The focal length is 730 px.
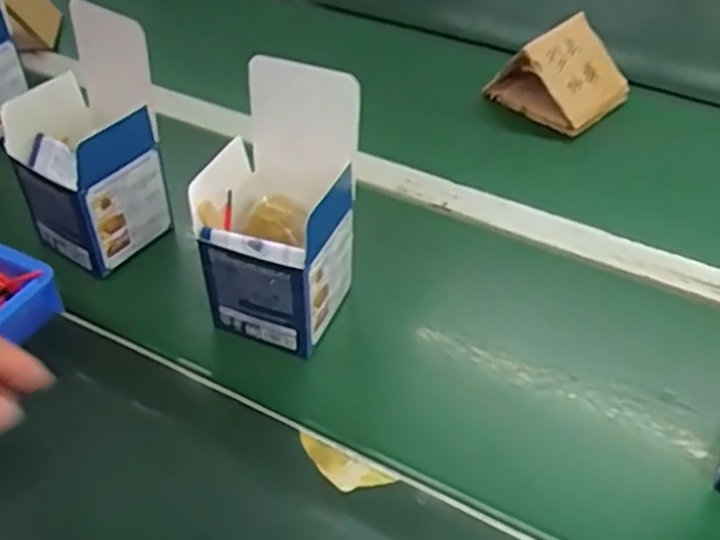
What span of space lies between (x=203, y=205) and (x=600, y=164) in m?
0.466

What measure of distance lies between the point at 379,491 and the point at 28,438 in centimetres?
23.9

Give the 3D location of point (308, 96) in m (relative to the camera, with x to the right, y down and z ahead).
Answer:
(-0.035, -0.116, 0.485)

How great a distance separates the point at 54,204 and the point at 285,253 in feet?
0.645

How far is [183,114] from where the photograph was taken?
2.353 feet

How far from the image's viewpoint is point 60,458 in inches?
19.58

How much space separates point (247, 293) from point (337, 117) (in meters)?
0.137

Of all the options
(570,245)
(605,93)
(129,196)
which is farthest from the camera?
(605,93)

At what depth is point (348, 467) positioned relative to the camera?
468 millimetres

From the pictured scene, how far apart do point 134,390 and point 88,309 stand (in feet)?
0.489

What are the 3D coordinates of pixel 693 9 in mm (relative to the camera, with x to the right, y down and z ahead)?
(445, -348, 978)

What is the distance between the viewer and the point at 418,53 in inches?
32.70

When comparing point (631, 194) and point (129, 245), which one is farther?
point (631, 194)

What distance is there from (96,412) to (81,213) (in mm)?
148

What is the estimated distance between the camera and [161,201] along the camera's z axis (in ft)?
1.966

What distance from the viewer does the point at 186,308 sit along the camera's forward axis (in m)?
0.667

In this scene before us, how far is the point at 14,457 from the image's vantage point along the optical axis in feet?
1.586

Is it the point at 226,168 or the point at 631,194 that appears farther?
the point at 631,194

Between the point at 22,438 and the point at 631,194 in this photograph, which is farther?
the point at 631,194

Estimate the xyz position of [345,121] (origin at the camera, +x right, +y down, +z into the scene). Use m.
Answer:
(-0.010, -0.100, 0.486)

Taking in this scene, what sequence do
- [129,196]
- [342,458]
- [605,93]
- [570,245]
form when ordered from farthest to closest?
[605,93], [570,245], [129,196], [342,458]

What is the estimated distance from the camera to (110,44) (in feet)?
1.829

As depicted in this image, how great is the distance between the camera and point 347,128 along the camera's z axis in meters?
0.490
